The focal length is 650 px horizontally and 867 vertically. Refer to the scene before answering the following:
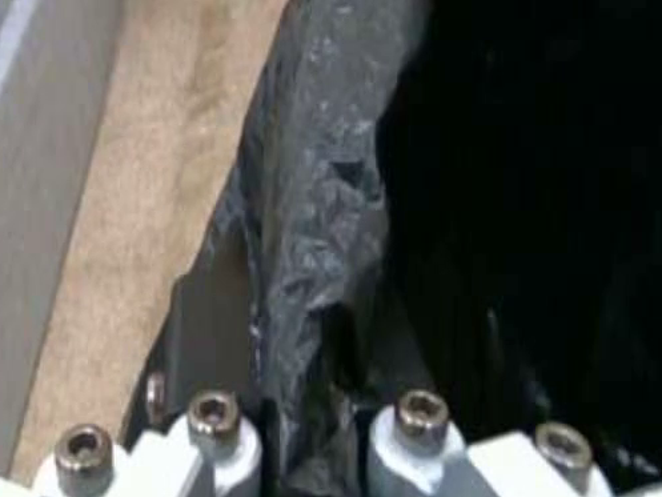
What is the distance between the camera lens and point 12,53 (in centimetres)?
58.3

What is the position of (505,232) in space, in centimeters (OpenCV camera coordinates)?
(5.5, -0.4, 22.2)

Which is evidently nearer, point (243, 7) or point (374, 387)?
point (374, 387)

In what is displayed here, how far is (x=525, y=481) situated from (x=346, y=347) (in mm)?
28

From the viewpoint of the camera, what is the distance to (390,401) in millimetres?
97

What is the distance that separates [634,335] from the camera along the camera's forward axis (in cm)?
23.9

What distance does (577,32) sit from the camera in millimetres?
192

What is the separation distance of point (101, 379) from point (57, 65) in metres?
0.274

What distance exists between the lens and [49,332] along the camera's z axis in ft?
2.007

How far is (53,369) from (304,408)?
56.5 centimetres

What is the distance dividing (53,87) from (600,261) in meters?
0.590

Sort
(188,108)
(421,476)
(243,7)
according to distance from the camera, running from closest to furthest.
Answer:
(421,476) → (188,108) → (243,7)

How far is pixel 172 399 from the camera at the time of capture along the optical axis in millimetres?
94

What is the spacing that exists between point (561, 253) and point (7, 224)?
48.7cm

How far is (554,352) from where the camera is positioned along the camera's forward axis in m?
0.243

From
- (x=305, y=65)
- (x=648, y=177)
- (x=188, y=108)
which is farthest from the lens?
(x=188, y=108)

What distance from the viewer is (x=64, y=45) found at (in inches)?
27.30

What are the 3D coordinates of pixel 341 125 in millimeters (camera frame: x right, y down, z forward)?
(1, -15, 111)

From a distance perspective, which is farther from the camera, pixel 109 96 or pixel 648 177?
pixel 109 96

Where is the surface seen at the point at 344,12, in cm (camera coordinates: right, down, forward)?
(0.2, -3.2, 12.2)

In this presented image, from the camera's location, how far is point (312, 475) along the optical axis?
0.090 metres

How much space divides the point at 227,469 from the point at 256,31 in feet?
2.563

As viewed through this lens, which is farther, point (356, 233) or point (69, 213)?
point (69, 213)
